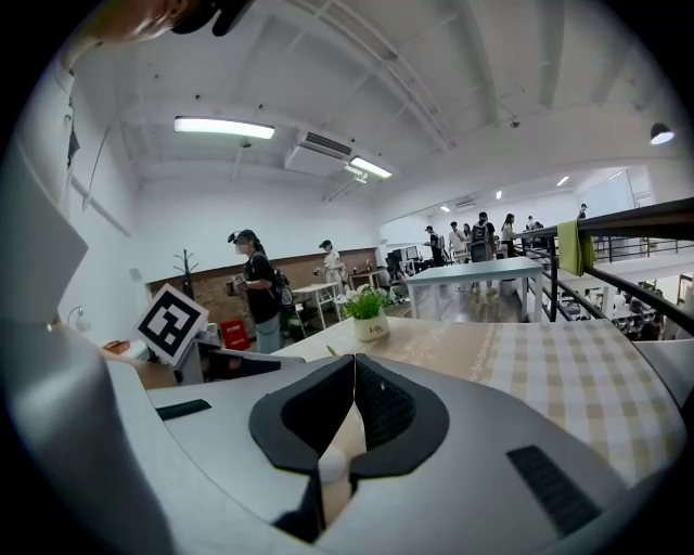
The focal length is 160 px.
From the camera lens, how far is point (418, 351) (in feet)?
1.284

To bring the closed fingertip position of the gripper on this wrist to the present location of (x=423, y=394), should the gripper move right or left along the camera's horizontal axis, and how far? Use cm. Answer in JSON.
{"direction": "right", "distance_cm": 3.8}

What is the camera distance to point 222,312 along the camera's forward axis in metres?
2.098

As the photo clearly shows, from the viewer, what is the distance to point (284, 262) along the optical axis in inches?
110.60

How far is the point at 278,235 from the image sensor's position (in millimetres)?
2748

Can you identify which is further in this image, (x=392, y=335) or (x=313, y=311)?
(x=313, y=311)

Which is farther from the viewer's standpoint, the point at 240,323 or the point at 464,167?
the point at 464,167

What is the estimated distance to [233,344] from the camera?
6.656 ft

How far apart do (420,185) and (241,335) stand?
4.588 m

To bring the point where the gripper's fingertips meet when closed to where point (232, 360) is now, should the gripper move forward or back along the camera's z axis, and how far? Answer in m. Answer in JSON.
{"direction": "forward", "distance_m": 0.027}

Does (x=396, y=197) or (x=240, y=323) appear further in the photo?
(x=396, y=197)

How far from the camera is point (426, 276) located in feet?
4.630

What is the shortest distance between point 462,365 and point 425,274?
4.457 ft

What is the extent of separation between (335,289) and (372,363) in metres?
2.607

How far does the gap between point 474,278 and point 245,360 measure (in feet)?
4.713

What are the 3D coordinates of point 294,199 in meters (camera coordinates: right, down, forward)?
(-1.168, -1.486, 2.983)

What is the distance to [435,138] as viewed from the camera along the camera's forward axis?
7.603ft

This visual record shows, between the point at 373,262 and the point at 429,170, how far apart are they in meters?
2.648

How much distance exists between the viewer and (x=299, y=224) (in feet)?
9.982

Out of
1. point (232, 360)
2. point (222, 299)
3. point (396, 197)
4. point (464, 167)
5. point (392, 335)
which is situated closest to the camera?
point (232, 360)

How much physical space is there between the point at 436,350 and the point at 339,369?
0.385 meters

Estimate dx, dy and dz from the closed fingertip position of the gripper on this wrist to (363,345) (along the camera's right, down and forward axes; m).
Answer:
(0.040, 0.171, 0.390)

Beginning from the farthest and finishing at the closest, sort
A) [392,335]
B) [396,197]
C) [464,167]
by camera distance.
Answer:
[396,197] > [464,167] > [392,335]

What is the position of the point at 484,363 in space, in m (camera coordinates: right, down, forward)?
(0.278, 0.189, 0.268)

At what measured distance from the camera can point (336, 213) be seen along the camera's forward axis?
365.5cm

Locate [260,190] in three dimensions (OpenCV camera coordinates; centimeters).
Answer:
(-167.0, -152.9, 254.0)

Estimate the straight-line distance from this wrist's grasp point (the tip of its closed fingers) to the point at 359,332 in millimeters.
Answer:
441
